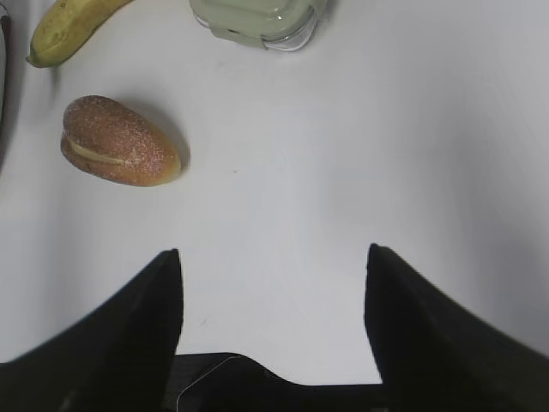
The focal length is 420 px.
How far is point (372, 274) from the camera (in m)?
0.11
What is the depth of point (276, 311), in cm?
31.9
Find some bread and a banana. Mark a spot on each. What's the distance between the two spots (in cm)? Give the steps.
Bread: pixel (109, 142), depth: about 32.1 cm
Banana: pixel (69, 23), depth: about 39.6 cm
Difference in the image plane: about 13.6 cm
Depth difference = 39.6 - 32.1 = 7.5 cm
Straight-line distance = sqrt(difference in the image plane^2 + depth difference^2) = sqrt(13.6^2 + 7.5^2) = 15.5 cm
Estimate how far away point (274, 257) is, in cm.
32.6
